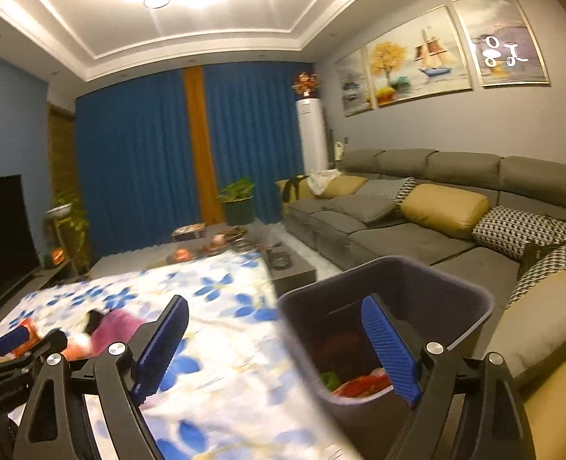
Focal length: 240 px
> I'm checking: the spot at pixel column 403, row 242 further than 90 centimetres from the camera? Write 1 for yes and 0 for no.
1
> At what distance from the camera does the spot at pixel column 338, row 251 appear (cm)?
approx. 174.7 centimetres
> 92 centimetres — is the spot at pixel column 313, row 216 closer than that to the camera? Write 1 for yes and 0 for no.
0
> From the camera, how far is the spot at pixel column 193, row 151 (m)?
approx. 2.957 metres
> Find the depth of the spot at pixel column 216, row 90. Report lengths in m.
approx. 2.862 metres
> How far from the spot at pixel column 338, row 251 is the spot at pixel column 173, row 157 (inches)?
approx. 95.5 inches
